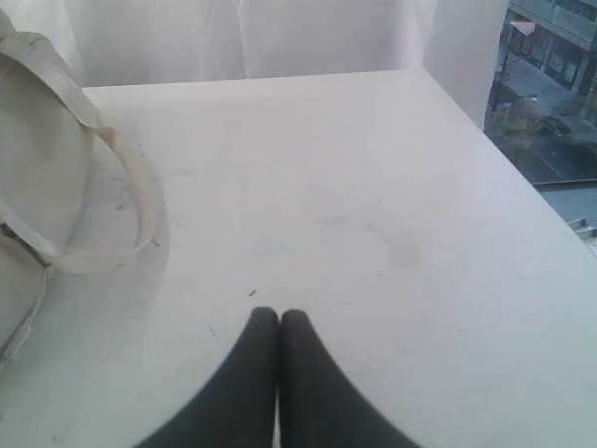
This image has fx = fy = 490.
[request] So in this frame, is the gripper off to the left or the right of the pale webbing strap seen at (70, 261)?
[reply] Right.
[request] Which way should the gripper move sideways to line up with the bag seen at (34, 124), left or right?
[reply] Left.
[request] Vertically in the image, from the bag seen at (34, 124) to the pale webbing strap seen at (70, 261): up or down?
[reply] Down.
